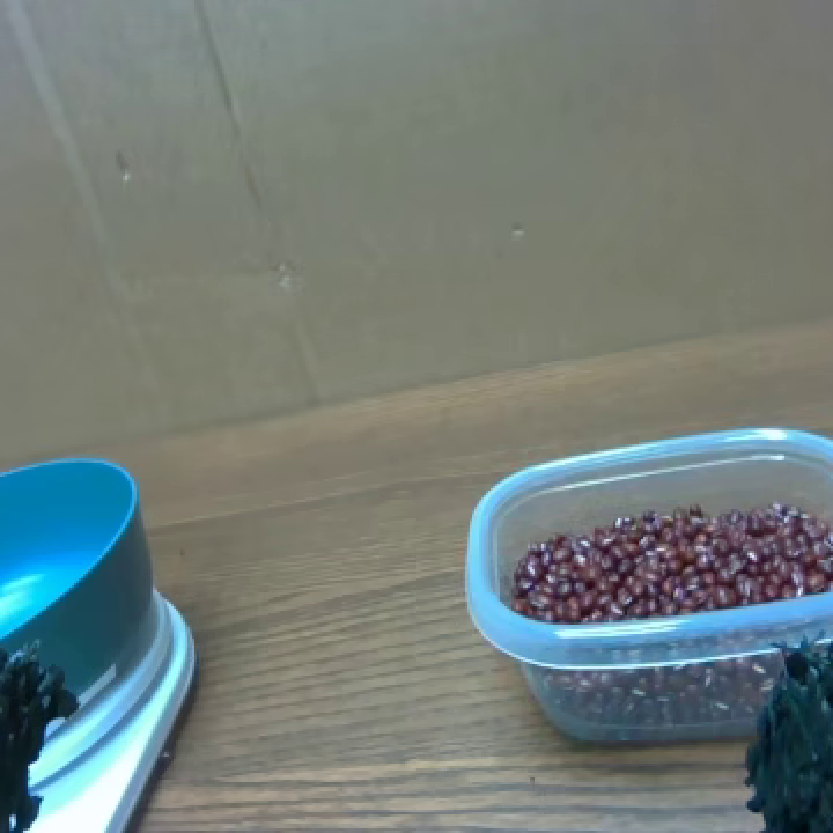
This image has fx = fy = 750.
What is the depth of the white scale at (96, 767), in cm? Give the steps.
Physical size ≈ 4.2 cm
Opposite edges: (84, 706), (167, 756)
Size in the image = sqrt((167 - 84)^2 + (756 - 706)^2) = 97 px
Distance = focal length * physical size / size in the image = 750 * 4.2 / 97 = 32.5 cm
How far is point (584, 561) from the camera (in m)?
0.319
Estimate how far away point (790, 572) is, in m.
0.284
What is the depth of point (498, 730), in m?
0.306
